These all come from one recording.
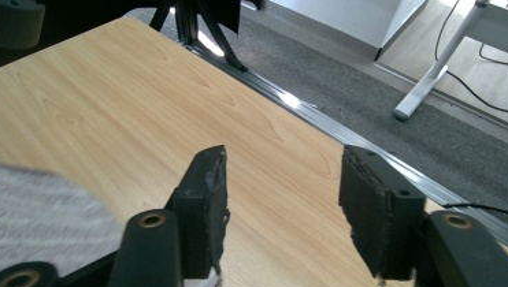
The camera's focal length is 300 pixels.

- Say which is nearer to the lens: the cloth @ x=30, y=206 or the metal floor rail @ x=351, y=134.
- The cloth.
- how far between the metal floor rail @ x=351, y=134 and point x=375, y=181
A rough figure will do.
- Roughly 1.18 m.
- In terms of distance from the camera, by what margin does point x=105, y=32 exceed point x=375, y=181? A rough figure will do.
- Roughly 0.42 m.
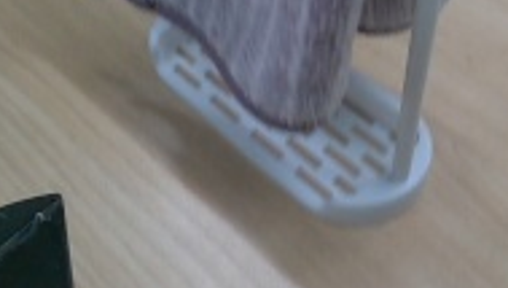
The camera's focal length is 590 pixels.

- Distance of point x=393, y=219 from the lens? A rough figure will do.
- Roughly 0.25 m.
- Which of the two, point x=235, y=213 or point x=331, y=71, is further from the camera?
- Point x=235, y=213.
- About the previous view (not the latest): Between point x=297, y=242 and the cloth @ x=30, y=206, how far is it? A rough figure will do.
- Roughly 0.27 m.
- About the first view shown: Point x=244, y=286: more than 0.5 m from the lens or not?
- No.
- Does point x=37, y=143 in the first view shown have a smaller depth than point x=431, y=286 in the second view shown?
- No.
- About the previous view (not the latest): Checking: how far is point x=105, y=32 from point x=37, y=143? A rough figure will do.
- Roughly 0.24 m.
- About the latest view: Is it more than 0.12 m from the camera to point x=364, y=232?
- Yes.
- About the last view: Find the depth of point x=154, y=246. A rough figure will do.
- Roughly 0.25 m.
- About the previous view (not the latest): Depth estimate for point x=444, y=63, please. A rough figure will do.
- Roughly 1.37 m.
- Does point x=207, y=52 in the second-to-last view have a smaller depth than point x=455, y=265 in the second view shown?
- No.
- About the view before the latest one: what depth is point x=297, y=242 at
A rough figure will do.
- Roughly 0.29 m.
